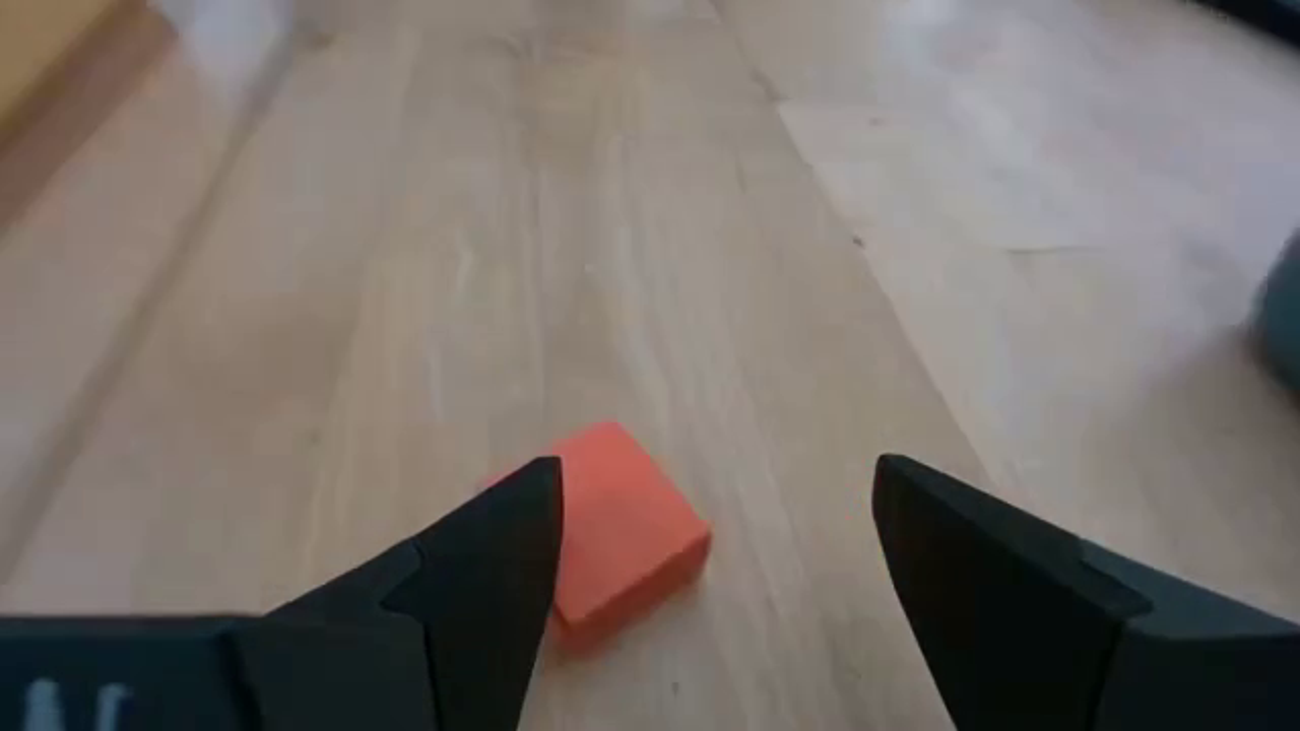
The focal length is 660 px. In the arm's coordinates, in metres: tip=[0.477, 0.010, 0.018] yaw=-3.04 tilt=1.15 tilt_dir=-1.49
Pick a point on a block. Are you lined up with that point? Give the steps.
Block: pixel (606, 530)
Going straight down, the gripper lands at: (709, 510)
Gap right in the image ≈ -0.019 m
Gap up in the image ≈ -0.004 m
Image right, in the arm's axes = (cos(yaw), sin(yaw)) = (cos(-3.04), sin(-3.04)) = (-0.995, -0.101)
Image up, in the arm's axes = (-sin(yaw), cos(yaw)) = (0.101, -0.995)
Move = gap right × image right + gap up × image up = -0.019 × (-0.995, -0.101) + (-0.004) × (0.101, -0.995) = (0.019, 0.006) m
Goal = tip + move = (0.477, 0.010) + (0.019, 0.006) = (0.496, 0.016) m
Distance to move = √(0.019² + 0.006²) = 0.01992 m
Lined up (within 0.02 m)? 0.01992 < 0.02, so yes
